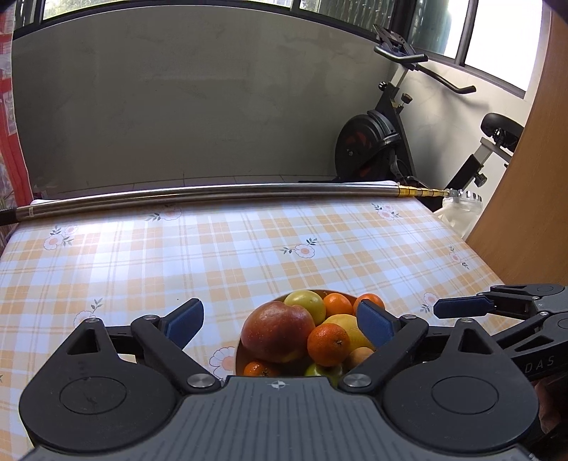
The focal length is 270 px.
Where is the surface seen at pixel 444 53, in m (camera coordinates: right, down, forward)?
(1.021, -1.152, 1.089)

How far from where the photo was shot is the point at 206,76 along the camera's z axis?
1120mm

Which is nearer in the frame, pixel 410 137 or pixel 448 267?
pixel 448 267

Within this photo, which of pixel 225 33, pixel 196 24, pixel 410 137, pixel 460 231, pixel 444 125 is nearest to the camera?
pixel 460 231

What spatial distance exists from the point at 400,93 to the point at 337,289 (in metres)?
1.241

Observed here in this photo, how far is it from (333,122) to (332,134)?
3.02 inches

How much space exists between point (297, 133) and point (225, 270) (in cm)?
134.8

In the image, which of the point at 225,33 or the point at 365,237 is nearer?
the point at 365,237

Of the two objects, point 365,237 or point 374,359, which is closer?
point 374,359

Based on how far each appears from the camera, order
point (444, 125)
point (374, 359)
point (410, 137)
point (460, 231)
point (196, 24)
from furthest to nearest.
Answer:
1. point (410, 137)
2. point (444, 125)
3. point (196, 24)
4. point (460, 231)
5. point (374, 359)

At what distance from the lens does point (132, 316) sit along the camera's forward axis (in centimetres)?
26.4

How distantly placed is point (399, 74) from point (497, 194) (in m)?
0.872

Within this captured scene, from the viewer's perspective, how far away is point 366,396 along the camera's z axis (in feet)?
0.169

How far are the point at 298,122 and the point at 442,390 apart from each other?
5.184 ft

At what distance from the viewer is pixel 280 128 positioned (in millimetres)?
1443

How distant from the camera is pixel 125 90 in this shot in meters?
1.007

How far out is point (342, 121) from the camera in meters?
1.526

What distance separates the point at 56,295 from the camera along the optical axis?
251 mm

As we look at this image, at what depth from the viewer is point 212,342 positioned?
0.265 metres

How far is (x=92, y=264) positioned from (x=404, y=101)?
1288 millimetres

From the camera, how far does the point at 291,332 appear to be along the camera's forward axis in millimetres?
220

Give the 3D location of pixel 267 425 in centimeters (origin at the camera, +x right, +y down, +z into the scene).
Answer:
(-0.2, 3.7, 4.4)

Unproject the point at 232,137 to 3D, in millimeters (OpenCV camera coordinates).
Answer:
(-259, -572, 1393)
